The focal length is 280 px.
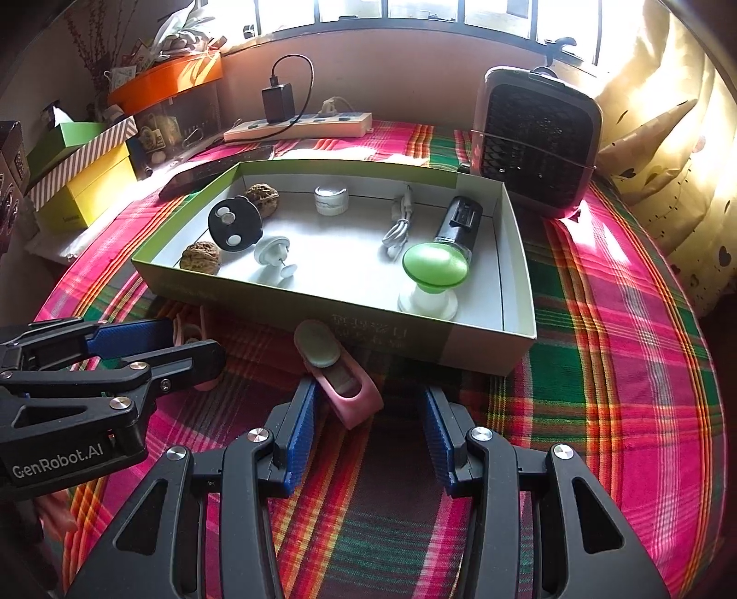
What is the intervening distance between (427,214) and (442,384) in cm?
13.7

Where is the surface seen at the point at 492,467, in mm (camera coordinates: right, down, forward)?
(34, 43, 62)

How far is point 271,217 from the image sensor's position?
0.22 m

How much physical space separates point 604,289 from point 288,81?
63.2 centimetres

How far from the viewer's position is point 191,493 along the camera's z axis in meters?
0.05

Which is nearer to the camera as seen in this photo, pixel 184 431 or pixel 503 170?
pixel 184 431

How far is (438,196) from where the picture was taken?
21.1 centimetres

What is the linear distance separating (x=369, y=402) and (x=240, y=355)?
0.250 ft

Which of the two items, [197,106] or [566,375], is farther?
[197,106]

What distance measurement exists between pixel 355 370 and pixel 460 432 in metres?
0.05

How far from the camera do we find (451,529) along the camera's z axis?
8.5 cm

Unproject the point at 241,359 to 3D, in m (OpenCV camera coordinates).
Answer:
(-0.065, 0.026, 0.137)

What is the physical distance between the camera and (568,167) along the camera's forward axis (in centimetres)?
17.0

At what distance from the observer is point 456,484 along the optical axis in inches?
2.51

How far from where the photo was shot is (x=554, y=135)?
159mm

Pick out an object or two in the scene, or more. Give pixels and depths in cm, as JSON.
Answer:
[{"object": "green cardboard box", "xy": [479, 355], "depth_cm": 11.6}, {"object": "pink silicone holder", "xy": [343, 376], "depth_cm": 11.2}]

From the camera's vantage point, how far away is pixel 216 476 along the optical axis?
6.2 centimetres

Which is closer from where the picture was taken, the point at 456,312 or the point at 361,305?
the point at 361,305
